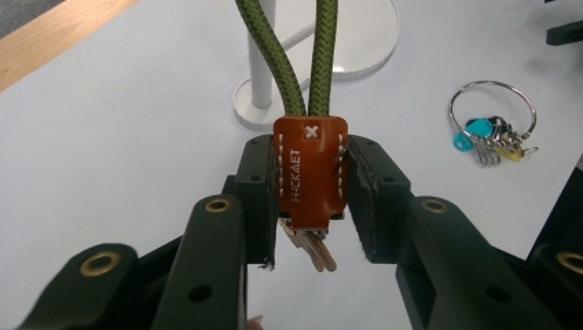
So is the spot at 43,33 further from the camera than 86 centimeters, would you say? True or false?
False
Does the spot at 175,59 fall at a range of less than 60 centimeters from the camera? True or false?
True
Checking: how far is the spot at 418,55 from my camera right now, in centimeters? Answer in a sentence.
In this image, the depth of the spot at 418,55 is roughly 36.0 centimeters.
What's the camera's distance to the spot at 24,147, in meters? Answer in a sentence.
The distance between the lens and the spot at 24,147 is 0.281 meters.
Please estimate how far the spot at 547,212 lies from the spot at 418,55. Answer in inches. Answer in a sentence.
The segment joining the spot at 547,212 and the spot at 418,55 has a length of 8.7 inches.
